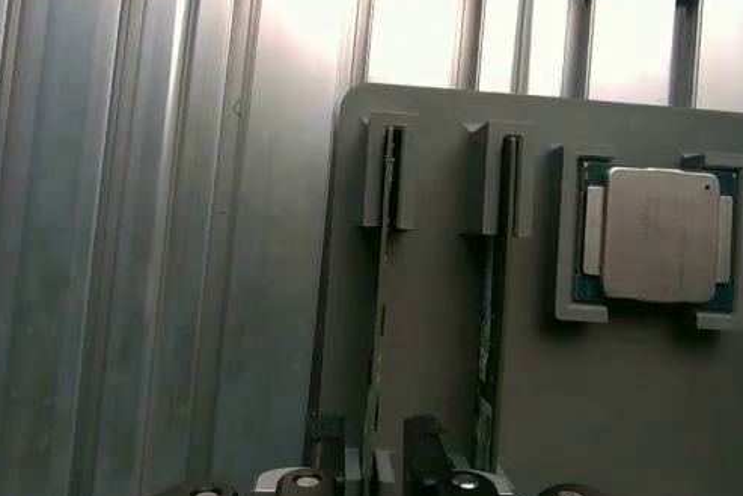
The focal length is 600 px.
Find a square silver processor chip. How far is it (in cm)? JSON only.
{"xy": [659, 252], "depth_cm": 18.9}
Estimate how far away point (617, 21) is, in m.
0.214
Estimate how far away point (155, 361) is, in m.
0.204
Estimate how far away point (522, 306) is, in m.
0.200
